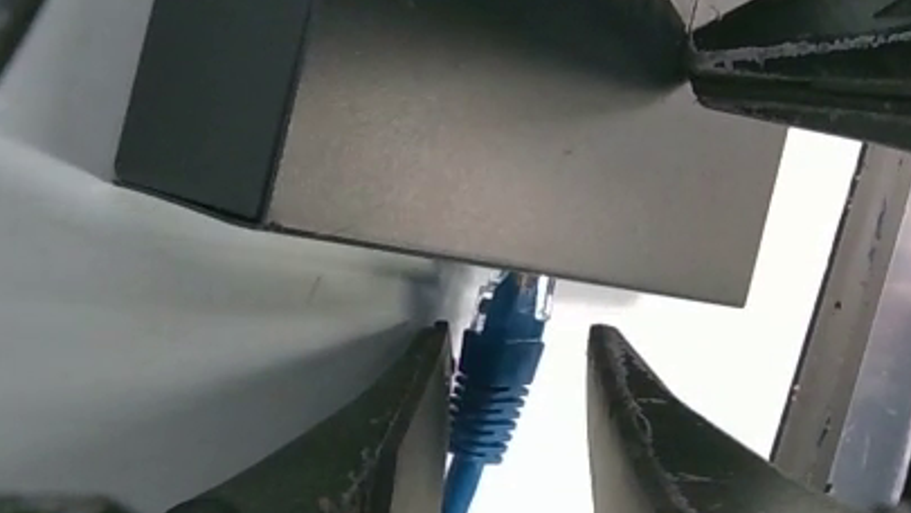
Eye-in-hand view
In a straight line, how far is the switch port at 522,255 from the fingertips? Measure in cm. 2.8 centimetres
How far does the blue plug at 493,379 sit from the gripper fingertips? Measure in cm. 0.6 centimetres
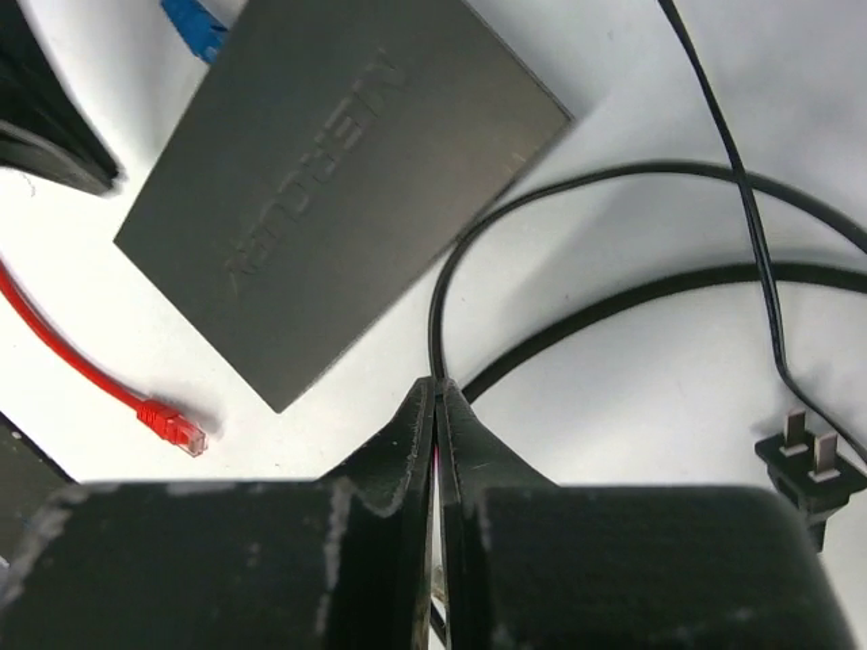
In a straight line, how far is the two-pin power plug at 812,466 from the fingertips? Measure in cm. 12.9 centimetres
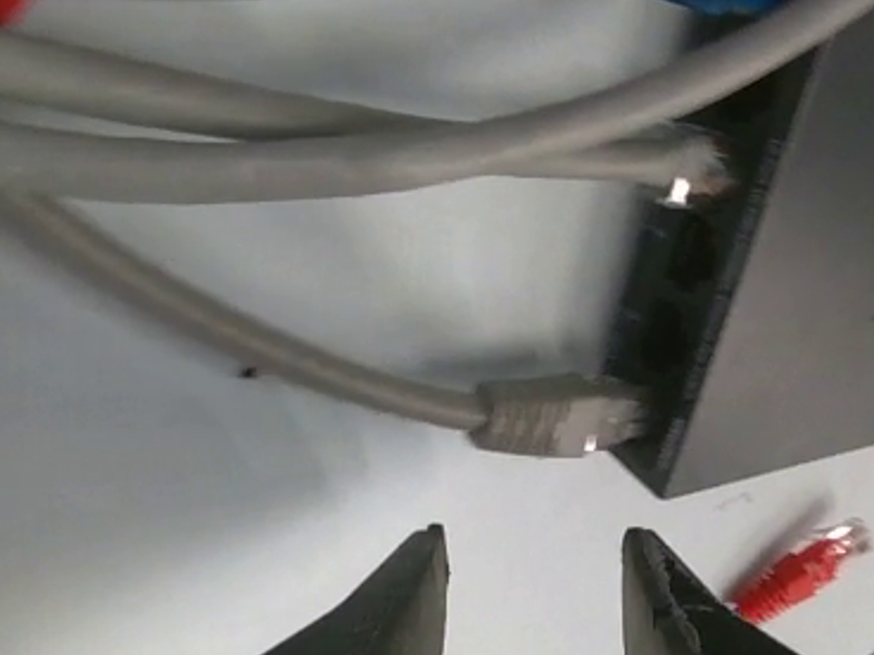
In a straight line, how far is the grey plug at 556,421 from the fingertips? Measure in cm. 2.3 centimetres
